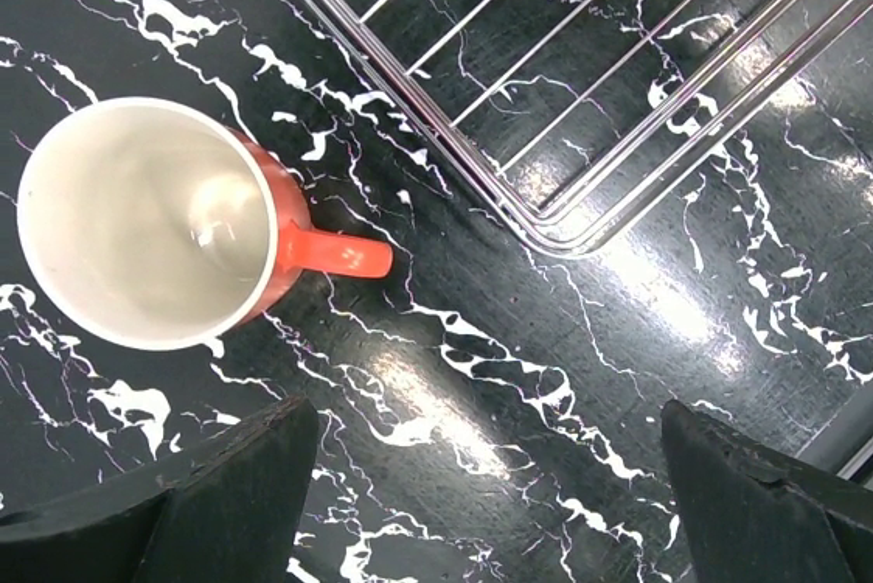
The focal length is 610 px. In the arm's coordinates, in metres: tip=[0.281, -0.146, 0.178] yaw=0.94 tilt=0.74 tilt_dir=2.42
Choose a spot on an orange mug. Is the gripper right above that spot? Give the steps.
Orange mug: pixel (163, 227)
Where the gripper would land: (467, 328)
Gap right in the picture ≈ -0.138 m
Gap up in the picture ≈ 0.049 m
Picture right, in the arm's axes = (cos(yaw), sin(yaw)) = (cos(0.94), sin(0.94)) = (0.590, 0.808)
Picture up, in the arm's axes = (-sin(yaw), cos(yaw)) = (-0.808, 0.590)
Move = gap right * picture right + gap up * picture up = -0.138 * (0.590, 0.808) + 0.049 * (-0.808, 0.590) = (-0.121, -0.083) m
Target = tip + move = (0.281, -0.146) + (-0.121, -0.083) = (0.160, -0.229) m
Distance to move = sqrt((-0.121)^2 + (-0.083)^2) = 0.147 m
Lined up (within 0.02 m)? 0.147 >= 0.02, so no
